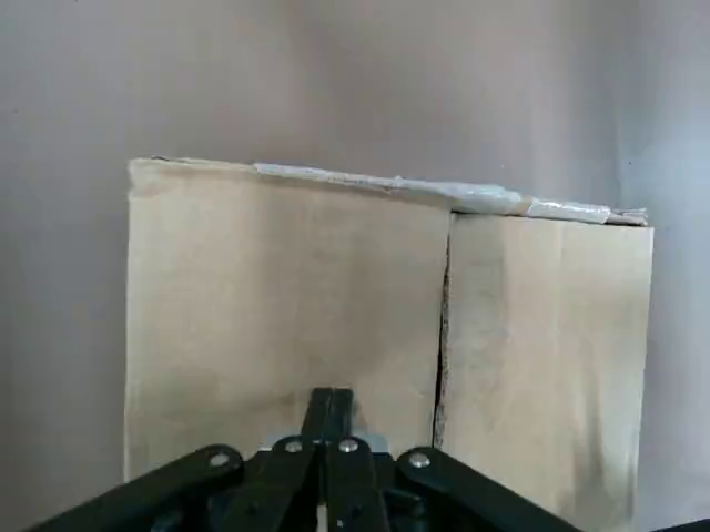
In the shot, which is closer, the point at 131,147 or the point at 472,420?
the point at 472,420

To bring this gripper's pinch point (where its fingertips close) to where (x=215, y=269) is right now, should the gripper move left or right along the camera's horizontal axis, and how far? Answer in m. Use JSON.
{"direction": "left", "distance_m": 0.042}

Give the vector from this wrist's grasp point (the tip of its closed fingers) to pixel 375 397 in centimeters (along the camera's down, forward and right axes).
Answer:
(-0.1, 1.5, 1.6)

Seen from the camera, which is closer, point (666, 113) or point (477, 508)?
point (477, 508)

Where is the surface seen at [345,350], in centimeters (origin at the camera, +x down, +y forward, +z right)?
(3.1, 16.7, -0.4)

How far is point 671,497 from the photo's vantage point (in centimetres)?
54.2

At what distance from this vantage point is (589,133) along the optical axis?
0.458 m

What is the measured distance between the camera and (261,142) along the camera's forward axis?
33.3cm

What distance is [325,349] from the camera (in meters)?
0.165

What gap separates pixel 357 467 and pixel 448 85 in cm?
37.3

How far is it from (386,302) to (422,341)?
2.3 centimetres

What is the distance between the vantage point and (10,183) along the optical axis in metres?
0.276

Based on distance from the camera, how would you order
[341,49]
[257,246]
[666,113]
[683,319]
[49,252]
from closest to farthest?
1. [257,246]
2. [49,252]
3. [341,49]
4. [666,113]
5. [683,319]

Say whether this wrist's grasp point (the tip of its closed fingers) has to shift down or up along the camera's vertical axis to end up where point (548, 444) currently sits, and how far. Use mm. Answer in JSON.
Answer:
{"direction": "down", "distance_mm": 34}

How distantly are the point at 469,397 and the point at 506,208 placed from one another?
8.4cm

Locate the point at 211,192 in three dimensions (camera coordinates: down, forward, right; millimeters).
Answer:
(-28, 152, -51)

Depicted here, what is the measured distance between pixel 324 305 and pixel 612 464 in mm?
182

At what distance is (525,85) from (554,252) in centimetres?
29.2

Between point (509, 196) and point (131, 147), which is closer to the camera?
point (509, 196)

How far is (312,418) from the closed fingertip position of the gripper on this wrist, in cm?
3.1

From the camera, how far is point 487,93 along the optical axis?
408mm

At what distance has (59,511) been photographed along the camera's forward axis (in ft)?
0.974

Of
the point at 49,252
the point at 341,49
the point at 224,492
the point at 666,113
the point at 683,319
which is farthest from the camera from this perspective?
the point at 683,319

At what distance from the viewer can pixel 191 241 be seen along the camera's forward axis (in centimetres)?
15.1

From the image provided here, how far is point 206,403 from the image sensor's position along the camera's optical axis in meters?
0.154

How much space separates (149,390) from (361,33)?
328 mm

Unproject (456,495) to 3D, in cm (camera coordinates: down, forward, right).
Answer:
(4.7, 9.0, 2.1)
